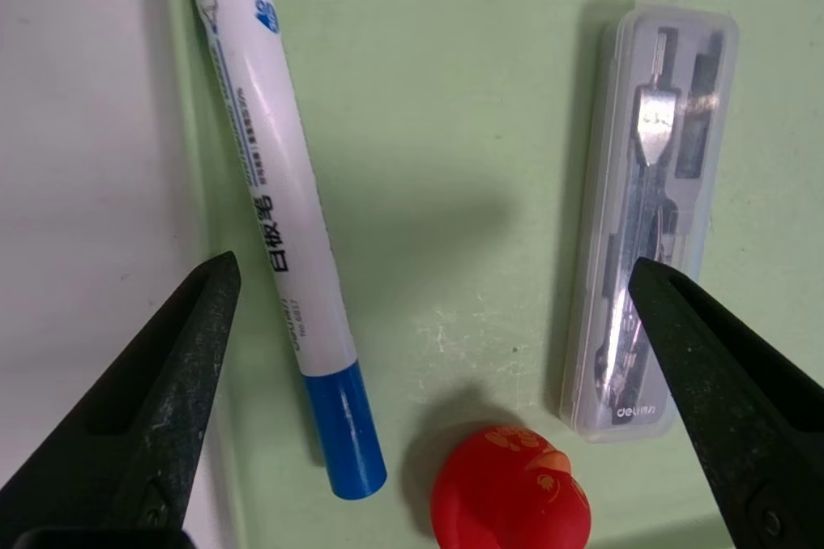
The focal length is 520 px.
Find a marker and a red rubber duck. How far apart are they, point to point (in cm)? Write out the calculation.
Marker: at (261, 102), depth ≈ 12.0 cm
Red rubber duck: at (510, 511), depth ≈ 13.7 cm
Gap across the image ≈ 11.9 cm
Depth gap = 13.7 - 12.0 = 1.7 cm
Distance = sqrt(gap across the image^2 + depth gap^2) = sqrt(11.9^2 + 1.7^2) = 12.0 cm
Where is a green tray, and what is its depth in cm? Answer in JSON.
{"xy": [445, 86], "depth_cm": 14.3}
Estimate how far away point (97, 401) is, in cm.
7.7
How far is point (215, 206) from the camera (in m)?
0.135
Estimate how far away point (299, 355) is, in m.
0.138
